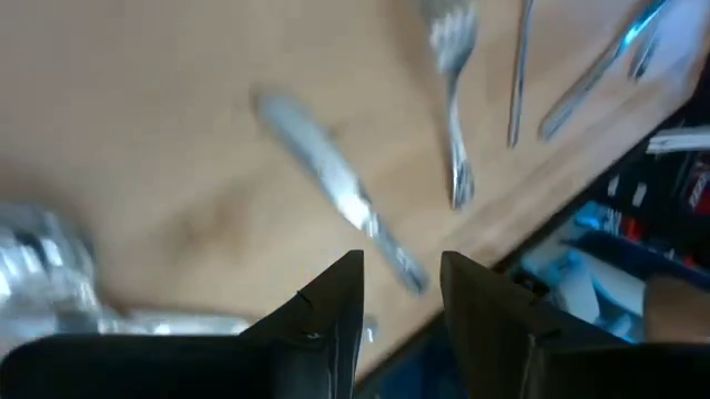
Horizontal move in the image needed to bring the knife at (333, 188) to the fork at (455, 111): right.
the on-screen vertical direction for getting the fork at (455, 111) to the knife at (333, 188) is down
